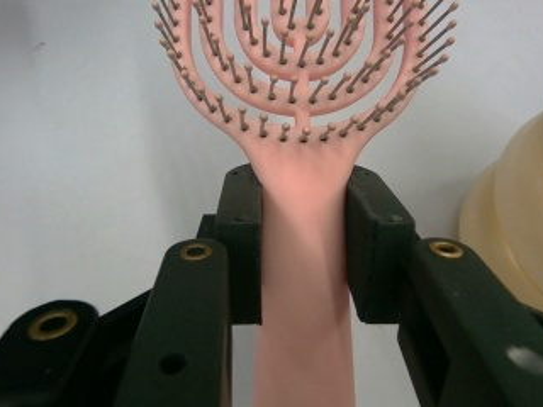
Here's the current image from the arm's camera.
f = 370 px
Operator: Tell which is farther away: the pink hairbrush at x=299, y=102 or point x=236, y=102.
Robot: Point x=236, y=102, I'd say.
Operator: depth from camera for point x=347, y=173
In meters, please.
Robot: The depth is 0.097 m.
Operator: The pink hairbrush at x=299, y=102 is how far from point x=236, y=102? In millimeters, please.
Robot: roughly 138 mm
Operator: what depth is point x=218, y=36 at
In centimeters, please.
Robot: Roughly 8.7 cm.
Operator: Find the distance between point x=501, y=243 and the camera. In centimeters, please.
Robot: Roughly 14.5 cm.
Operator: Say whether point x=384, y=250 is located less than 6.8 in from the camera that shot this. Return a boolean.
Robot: true
